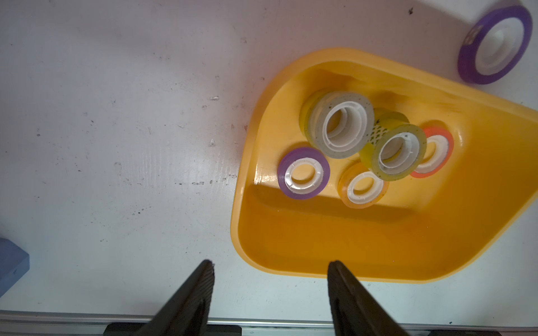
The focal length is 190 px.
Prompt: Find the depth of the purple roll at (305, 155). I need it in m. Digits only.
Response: 0.180

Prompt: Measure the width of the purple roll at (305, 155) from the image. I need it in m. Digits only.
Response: 0.053

